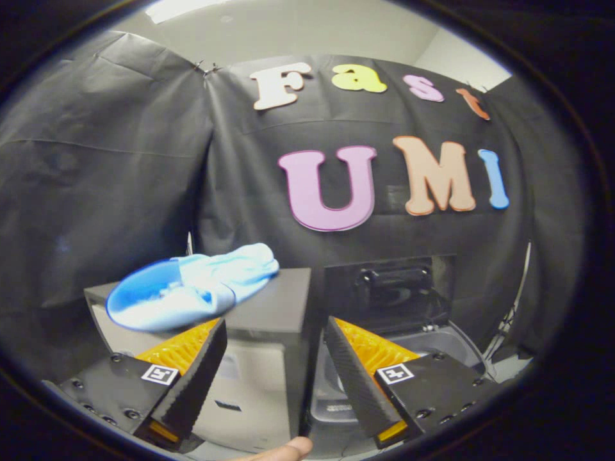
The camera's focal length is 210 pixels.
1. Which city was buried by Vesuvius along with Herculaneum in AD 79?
Pompeii was buried by the eruption of Vesuvius in AD 79.
2. Taking depth into account, what's the distance between point 208,98 and the point at pixel 418,339 (cm)? No need to be exact. Digits only.
117
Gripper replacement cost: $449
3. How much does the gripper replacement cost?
The gripper replacement costs $449.
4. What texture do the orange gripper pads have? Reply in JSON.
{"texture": "ridged"}
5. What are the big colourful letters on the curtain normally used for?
Spelling out words on display
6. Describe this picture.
A two-jawed gripper with orange pads faces a light blue and white item on a cabinet-like box beside an open-lidded machine, with colourful letters on a black curtain behind.
